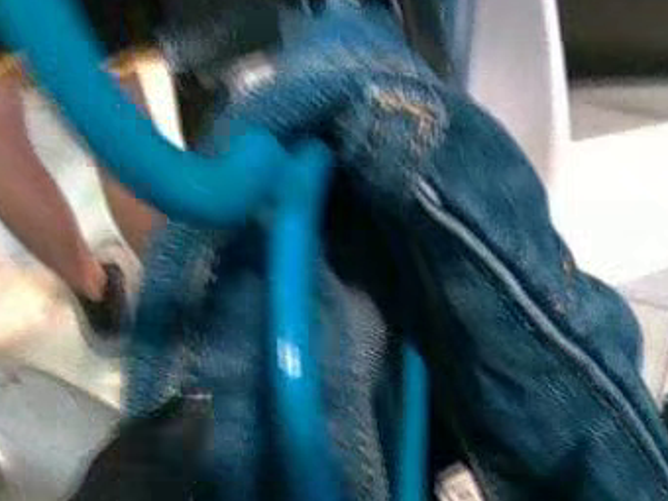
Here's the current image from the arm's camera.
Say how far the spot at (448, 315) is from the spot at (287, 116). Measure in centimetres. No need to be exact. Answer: About 4 cm.
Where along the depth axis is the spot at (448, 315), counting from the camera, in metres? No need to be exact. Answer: About 0.12 m.
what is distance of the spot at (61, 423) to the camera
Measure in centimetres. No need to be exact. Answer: About 46 cm.
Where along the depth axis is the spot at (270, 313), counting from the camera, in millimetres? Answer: About 94 mm.
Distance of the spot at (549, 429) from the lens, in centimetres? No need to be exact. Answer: About 12 cm.
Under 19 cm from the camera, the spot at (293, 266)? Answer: Yes.
